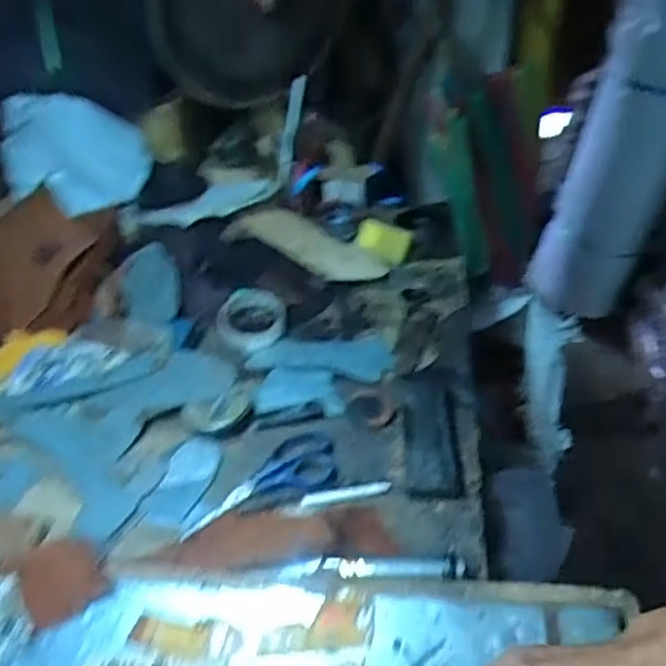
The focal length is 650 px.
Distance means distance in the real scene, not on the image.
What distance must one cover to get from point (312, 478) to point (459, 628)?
0.707 feet

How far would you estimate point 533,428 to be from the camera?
1.000 metres

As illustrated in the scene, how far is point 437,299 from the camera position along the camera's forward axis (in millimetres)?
915

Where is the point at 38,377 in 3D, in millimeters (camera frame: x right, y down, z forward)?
(-375, 56, 831)

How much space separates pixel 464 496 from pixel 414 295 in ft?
1.187

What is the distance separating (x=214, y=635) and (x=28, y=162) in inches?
33.38

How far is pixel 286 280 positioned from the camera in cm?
96.1

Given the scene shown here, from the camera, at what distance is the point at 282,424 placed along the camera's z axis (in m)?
0.729

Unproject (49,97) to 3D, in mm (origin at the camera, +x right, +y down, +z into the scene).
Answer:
(-436, -362, 1005)

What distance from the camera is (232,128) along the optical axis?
114.2cm

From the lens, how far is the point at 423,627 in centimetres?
50.6

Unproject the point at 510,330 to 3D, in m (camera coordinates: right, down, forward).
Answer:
(0.298, -0.005, 1.098)

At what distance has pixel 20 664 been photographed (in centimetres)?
53.2

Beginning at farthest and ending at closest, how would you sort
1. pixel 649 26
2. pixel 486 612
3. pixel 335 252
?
pixel 649 26 > pixel 335 252 > pixel 486 612

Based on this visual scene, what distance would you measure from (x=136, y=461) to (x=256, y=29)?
651 millimetres

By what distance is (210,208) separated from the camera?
1112mm

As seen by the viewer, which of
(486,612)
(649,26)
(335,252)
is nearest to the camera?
(486,612)

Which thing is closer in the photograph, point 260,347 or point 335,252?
point 260,347

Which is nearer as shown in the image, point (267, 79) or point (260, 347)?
point (260, 347)

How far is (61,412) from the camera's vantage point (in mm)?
776

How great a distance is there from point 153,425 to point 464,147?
62.5 cm

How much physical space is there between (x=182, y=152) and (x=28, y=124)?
255 mm

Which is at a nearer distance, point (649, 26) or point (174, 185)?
point (174, 185)
